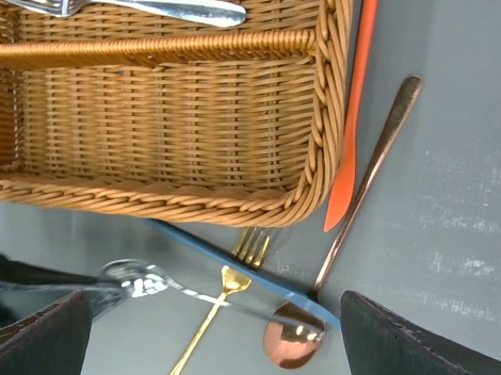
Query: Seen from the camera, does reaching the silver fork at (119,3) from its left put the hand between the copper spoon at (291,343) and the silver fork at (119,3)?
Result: No.
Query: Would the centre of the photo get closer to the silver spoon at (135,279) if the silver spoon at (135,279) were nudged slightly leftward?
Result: No.
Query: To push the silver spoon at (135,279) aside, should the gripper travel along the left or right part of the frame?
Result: Left.
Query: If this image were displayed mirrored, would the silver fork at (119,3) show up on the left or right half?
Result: Right.
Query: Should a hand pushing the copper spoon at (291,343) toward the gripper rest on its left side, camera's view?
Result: No.
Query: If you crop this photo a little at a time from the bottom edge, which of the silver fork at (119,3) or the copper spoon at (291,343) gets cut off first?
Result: The copper spoon.
